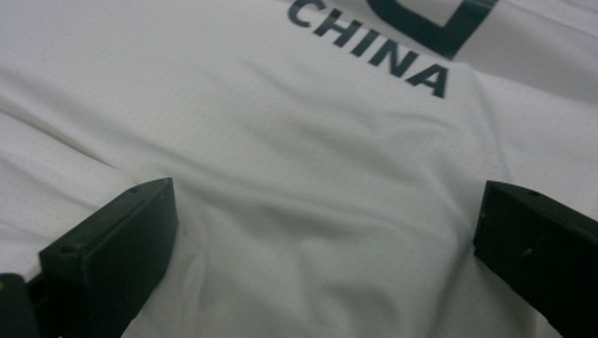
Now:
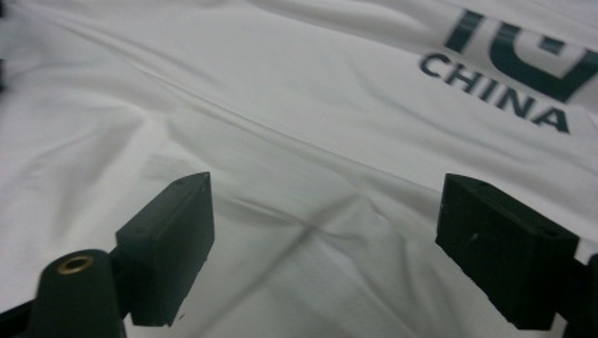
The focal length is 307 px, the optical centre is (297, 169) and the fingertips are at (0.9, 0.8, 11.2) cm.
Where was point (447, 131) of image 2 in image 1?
[304, 96]
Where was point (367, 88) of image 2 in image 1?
[218, 43]
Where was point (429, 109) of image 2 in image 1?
[288, 68]
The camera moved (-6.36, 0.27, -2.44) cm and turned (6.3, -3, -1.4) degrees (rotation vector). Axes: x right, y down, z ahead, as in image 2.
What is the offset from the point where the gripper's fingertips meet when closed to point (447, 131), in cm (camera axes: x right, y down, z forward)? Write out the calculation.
Same point in image 1: (304, 96)
Lens distortion: small
Without the rotation = (304, 96) rotated by (-6.3, 3, 1.4) degrees = (321, 131)
Shift in x = 321 - 447 = -126 px
Pixels from centre = 321 - 297 = 24 px
Depth = (focal length * move right - pixels from centre * move ahead) / shift = (307 * (-6.36) - 24 * (-2.44)) / (-126) = (-1952.52 - (-58.56)) / (-126) = -1893.96 / (-126) = 15.0 cm
Right of the camera = (x - centre x) * depth / focal length = (447 - 297) * 15.0 / 307 = 7.3 cm
Down from the camera = (y - centre y) * depth / focal length = (131 - 169) * 15.0 / 307 = -1.9 cm
Offset = (right, down, depth) - fingertips = (7.3, -1.9, 15.0) - (0.9, 0.8, 11.2) = (6.4, -2.7, 3.8) cm
Is that point where the fingertips would close? no
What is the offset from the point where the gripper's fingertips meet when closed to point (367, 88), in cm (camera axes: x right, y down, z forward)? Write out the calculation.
Same point in image 1: (218, 43)
Lens distortion: small
Without the rotation = (218, 43) rotated by (-6.3, 3, 1.4) degrees = (240, 80)
Shift in x = 240 - 367 = -127 px
Pixels from centre = 240 - 297 = -57 px
Depth = (focal length * move right - pixels from centre * move ahead) / shift = (307 * (-6.36) - (-57) * (-2.44)) / (-127) = (-1952.52 - 139.08) / (-127) = -2091.6 / (-127) = 16.5 cm
Right of the camera = (x - centre x) * depth / focal length = (367 - 297) * 16.5 / 307 = 3.8 cm
Down from the camera = (y - centre y) * depth / focal length = (88 - 169) * 16.5 / 307 = -4.4 cm
Offset = (right, down, depth) - fingertips = (3.8, -4.4, 16.5) - (0.9, 0.8, 11.2) = (2.9, -5.2, 5.3) cm
Is that point where the fingertips would close? no
